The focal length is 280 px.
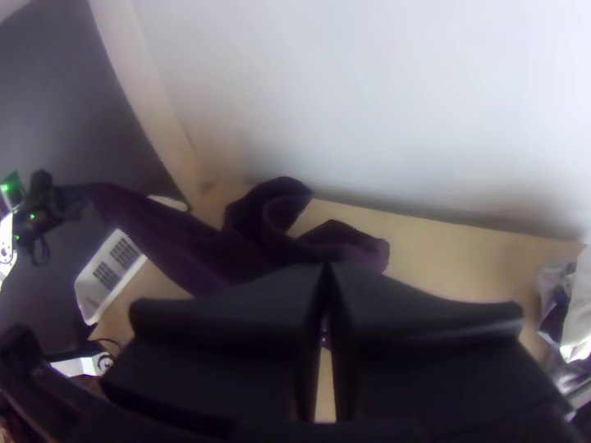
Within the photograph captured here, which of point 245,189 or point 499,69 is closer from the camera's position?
point 499,69

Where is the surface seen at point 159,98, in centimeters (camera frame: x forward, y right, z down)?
(103.3, -60.3, -50.3)

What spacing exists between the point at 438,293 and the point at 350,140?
42.8 cm

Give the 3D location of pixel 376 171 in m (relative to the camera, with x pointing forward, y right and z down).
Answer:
(0.712, 0.212, -0.131)

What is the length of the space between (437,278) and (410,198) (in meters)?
0.302

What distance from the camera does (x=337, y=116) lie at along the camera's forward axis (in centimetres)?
64.9

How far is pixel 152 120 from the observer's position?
3.970 ft

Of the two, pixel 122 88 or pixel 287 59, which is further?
pixel 122 88

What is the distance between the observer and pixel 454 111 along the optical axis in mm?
472

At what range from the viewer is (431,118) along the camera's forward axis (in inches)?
20.25

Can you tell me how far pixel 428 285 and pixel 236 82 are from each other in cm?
72.1

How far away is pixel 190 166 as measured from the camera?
131.1cm

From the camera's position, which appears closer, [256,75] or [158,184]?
[256,75]

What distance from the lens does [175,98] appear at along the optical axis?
0.963 metres

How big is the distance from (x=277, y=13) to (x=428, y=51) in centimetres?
34.5

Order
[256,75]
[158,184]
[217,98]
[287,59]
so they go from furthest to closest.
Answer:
[158,184] > [217,98] > [256,75] > [287,59]

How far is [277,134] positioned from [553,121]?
72.5cm

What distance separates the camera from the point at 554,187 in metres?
0.432

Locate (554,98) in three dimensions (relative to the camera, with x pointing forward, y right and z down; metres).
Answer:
(0.312, 0.470, -0.213)

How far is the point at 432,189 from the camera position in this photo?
65.1 cm

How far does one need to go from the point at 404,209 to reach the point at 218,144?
711 millimetres

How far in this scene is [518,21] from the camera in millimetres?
263

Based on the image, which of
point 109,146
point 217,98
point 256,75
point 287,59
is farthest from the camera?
point 109,146
